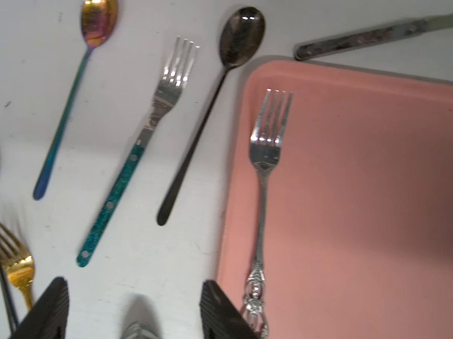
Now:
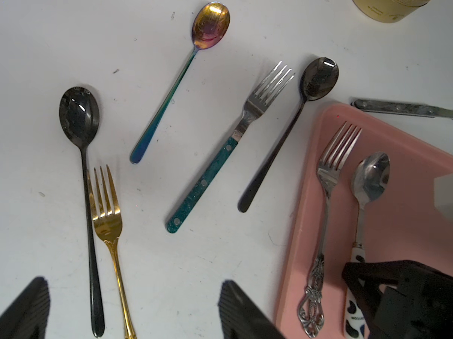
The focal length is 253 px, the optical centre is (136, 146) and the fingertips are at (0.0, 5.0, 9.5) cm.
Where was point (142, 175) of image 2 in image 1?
[48, 210]
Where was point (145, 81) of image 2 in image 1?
[39, 105]
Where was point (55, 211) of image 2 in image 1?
out of view
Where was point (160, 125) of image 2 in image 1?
[60, 151]
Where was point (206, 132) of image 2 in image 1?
[113, 142]
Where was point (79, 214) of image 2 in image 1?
out of view
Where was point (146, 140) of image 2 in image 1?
[47, 172]
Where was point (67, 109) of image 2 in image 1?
out of view
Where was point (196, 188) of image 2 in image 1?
[103, 213]
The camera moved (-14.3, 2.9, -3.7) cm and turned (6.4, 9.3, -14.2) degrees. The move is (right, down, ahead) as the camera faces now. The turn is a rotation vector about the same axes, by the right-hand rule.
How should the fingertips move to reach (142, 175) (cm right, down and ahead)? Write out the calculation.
Same point in image 1: (48, 210)
Lens distortion: small
Without the rotation = (48, 210) rotated by (-6.4, -9.3, 14.2) degrees = (-23, 215)
Disparity in x = -23 - 142 = -165 px
Pixels from centre = -23 - 136 = -159 px
Depth = (focal length * move right - pixels from centre * move ahead) / disparity = (253 * (-14.3) - (-159) * (-3.7)) / (-165) = (-3617.9 - 588.3) / (-165) = -4206.2 / (-165) = 25.5 cm
Right of the camera = (x - centre x) * depth / focal length = (142 - 136) * 25.5 / 253 = 0.6 cm
Down from the camera = (y - centre y) * depth / focal length = (175 - 146) * 25.5 / 253 = 2.9 cm
Offset = (right, down, depth) - fingertips = (0.6, 2.9, 25.5) - (0.0, 5.0, 9.5) = (0.6, -2.1, 16.0) cm
Would the fingertips close on that exact spot? no
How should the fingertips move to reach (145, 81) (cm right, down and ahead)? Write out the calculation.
Same point in image 1: (39, 105)
Lens distortion: small
Without the rotation = (39, 105) rotated by (-6.4, -9.3, 14.2) degrees = (2, 102)
Disparity in x = 2 - 145 = -143 px
Pixels from centre = 2 - 136 = -134 px
Depth = (focal length * move right - pixels from centre * move ahead) / disparity = (253 * (-14.3) - (-134) * (-3.7)) / (-143) = (-3617.9 - 495.8) / (-143) = -4113.7 / (-143) = 28.8 cm
Right of the camera ~ 1.0 cm
Down from the camera ~ -7.0 cm
Offset = (right, down, depth) - fingertips = (1.0, -7.0, 28.8) - (0.0, 5.0, 9.5) = (1.0, -12.0, 19.3) cm
Would the fingertips close on that exact spot? no
